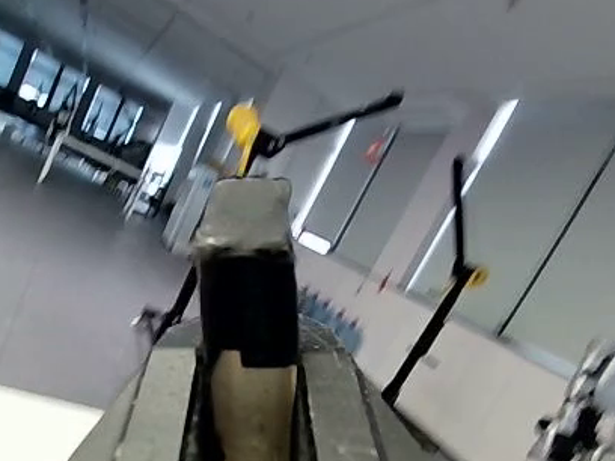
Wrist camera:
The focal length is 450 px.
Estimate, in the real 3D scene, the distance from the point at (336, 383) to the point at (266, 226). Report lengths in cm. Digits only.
2.6
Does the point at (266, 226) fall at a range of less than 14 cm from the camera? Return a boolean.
True
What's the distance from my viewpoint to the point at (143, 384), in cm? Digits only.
6.5
